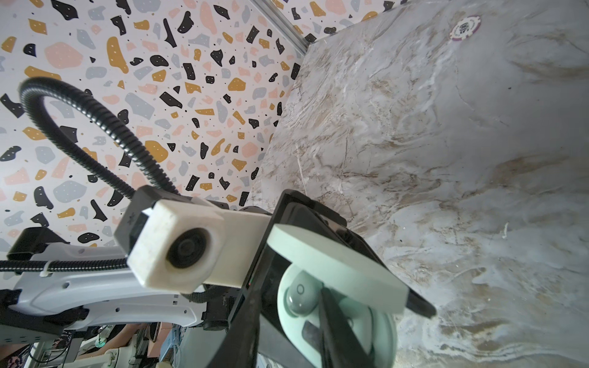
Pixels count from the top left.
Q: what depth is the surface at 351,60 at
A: 545mm.
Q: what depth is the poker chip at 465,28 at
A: 347mm.
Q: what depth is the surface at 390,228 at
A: 337mm.
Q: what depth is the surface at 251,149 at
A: 778mm.
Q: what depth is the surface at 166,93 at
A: 601mm.
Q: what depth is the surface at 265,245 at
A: 147mm.
